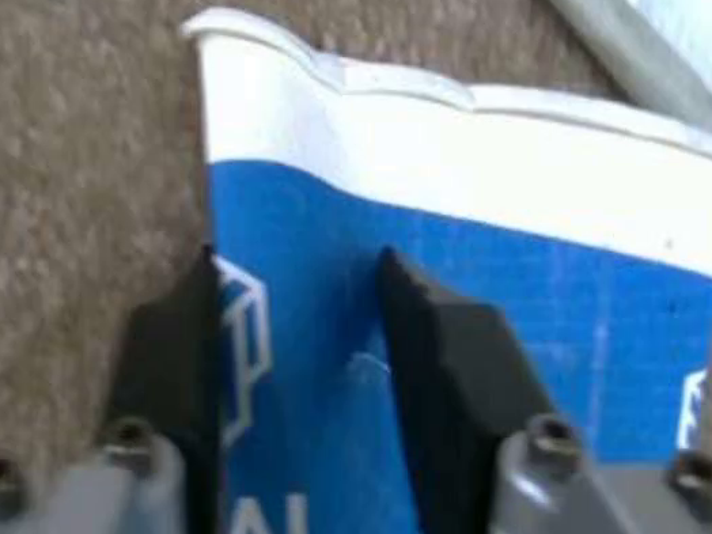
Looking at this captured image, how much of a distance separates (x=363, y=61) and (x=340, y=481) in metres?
0.072

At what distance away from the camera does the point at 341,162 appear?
5.68 inches

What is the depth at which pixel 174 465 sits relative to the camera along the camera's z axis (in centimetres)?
8.1

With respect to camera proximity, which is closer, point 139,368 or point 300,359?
point 139,368

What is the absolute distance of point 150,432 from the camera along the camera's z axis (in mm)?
83

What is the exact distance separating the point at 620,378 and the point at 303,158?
8.5cm

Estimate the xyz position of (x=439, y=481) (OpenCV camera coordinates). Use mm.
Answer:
(12, 25, 102)

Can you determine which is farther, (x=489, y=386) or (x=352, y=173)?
(x=352, y=173)

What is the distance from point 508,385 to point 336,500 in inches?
1.98

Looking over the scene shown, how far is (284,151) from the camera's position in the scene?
0.446 feet

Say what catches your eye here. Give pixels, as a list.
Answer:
- flattened blue cup (462,281)

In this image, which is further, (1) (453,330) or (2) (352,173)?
(2) (352,173)

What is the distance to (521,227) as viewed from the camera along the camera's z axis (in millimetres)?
157

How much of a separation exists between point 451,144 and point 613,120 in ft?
0.125

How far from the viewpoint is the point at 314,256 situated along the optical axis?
0.134 meters

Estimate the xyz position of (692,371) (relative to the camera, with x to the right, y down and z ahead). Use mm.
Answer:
(79, 19, 170)

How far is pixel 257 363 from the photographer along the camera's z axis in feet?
0.421

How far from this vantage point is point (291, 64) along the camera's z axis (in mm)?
142
